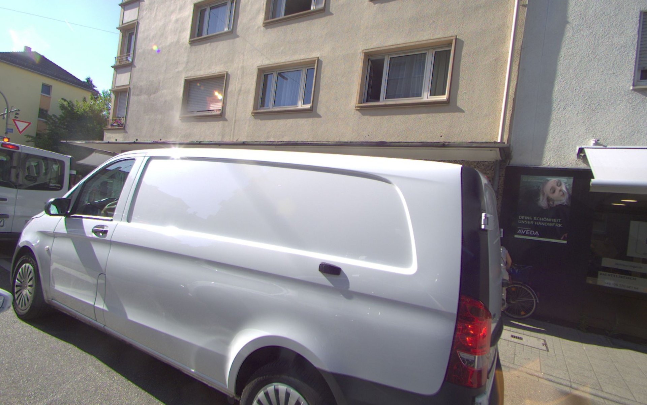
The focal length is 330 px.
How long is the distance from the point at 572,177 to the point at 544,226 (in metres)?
0.98

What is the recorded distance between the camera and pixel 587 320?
5.88 metres

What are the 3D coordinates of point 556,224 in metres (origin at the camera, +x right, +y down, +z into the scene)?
(4.34, 0.24, 6.24)

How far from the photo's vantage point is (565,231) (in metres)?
6.16

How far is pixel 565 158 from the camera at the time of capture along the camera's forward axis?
628 centimetres

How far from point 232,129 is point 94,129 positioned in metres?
35.1

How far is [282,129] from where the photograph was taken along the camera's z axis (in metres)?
9.85

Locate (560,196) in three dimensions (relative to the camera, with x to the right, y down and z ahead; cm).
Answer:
(440, -27, 621)

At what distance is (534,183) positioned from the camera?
6482 mm

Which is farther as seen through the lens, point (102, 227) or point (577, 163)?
point (577, 163)

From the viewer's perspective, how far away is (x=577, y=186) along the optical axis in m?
6.10

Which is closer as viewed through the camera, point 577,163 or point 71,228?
point 71,228

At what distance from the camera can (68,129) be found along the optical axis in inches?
1366

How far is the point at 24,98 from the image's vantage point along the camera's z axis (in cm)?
3654

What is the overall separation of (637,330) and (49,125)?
45736 mm

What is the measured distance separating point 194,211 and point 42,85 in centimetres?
4938

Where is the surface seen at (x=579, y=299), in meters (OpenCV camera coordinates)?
(4.58, 1.53, 5.97)

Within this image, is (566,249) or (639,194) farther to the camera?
(566,249)

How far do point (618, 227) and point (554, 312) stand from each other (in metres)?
9.49

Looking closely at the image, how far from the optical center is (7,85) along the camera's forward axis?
3528 centimetres

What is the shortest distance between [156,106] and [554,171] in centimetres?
1354

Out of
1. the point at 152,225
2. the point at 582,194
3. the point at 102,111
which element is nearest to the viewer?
the point at 152,225

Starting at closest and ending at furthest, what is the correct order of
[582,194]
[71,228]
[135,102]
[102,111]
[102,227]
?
[102,227] → [71,228] → [582,194] → [135,102] → [102,111]
